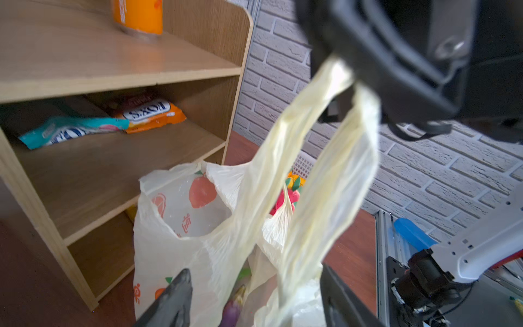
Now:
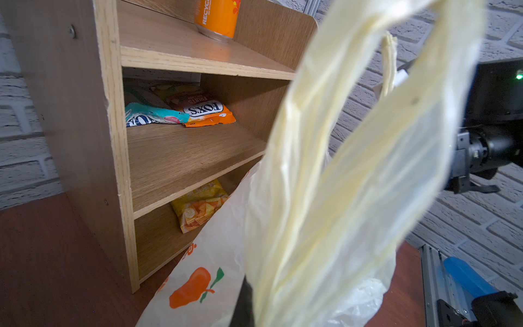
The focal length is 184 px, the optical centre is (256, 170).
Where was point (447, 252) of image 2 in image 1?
[397, 214]
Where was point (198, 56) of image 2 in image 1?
[98, 73]
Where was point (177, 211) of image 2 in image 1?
[133, 221]
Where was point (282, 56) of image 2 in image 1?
[220, 49]
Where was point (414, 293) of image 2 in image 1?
[368, 255]
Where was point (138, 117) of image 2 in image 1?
[67, 130]
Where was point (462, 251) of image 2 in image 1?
[409, 211]
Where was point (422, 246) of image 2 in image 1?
[378, 212]
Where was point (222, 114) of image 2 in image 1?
[170, 113]
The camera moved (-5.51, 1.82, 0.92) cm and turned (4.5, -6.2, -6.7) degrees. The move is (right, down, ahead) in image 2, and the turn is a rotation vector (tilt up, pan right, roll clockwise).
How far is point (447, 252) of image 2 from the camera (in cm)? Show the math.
Same point in image 1: (397, 214)
Lens distortion: small
With the camera's turn undone = (397, 214) rotated by (-4.5, 6.2, 6.7) degrees = (428, 254)
Shift in x = 428 - 447 = -19 px
Pixels from centre = 428 - 256 = 172 px
Depth = (focal length × move right - pixels from centre × move ahead) / shift = (184 × (-5.51) - 172 × 0.92) / (-19) = (-1013.84 - 158.24) / (-19) = -1172.08 / (-19) = 61.7 cm
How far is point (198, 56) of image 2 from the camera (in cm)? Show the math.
Same point in image 1: (98, 73)
Lens distortion: small, but non-square pixels can throw off triangulation
Estimated depth ≈ 16.7 cm
